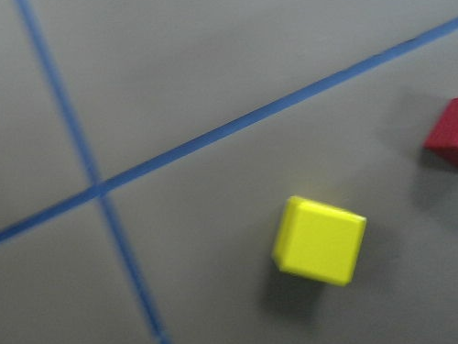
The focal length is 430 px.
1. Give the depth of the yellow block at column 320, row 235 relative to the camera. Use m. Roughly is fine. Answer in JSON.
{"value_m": 0.31}
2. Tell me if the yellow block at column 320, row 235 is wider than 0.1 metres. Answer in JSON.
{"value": false}
